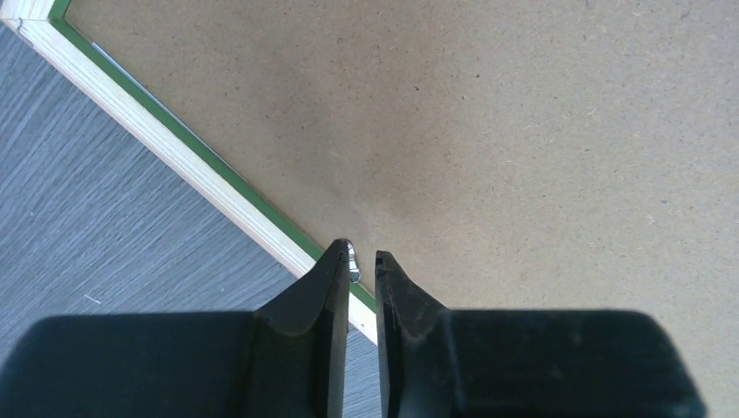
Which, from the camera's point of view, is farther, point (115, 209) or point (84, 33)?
point (115, 209)

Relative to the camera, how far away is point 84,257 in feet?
0.734

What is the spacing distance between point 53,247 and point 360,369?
0.658ft

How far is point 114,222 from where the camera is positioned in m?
0.208

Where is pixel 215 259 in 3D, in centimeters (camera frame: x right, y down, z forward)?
(-8.6, 2.8, 21.0)

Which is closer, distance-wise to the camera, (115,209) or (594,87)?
(594,87)

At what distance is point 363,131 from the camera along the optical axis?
6.03 inches

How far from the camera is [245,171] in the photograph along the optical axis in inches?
6.65

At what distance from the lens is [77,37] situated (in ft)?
0.497

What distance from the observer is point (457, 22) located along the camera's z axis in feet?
0.429

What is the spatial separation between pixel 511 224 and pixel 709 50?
8.7 cm

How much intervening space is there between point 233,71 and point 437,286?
13.2 centimetres

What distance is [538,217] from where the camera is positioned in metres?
0.159

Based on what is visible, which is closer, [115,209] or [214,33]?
[214,33]

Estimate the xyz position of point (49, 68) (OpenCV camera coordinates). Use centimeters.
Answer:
(-14.6, -6.4, 16.9)

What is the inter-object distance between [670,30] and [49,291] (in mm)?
348

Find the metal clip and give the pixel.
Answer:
(351, 254)

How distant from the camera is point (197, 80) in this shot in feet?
0.505
